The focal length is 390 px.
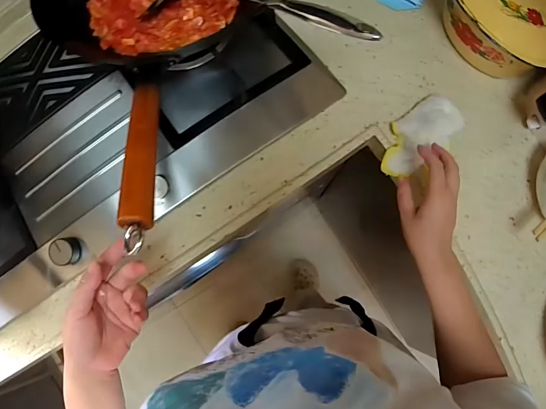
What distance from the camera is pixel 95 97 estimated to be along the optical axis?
0.550m

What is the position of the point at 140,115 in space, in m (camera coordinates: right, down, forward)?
(-0.121, -0.084, 0.338)

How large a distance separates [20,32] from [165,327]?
3.048ft

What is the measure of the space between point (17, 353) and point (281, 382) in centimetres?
45.6

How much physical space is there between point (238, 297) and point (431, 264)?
91.5 cm

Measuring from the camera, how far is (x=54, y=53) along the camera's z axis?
54.8 centimetres

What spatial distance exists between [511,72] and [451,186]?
334 mm

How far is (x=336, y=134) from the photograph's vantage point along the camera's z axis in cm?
54.9

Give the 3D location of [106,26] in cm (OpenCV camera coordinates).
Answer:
(-22.5, -25.8, 47.1)

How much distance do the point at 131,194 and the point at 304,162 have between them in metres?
0.291

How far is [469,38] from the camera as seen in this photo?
1.704 ft

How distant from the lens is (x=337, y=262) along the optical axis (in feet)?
4.525

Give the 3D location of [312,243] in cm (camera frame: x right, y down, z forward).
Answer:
(14.3, 13.7, 138.4)

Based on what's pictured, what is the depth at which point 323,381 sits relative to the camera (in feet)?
0.862

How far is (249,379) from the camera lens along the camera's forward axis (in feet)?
0.963

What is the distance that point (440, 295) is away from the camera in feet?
1.353

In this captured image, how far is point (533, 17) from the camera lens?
1.480 feet
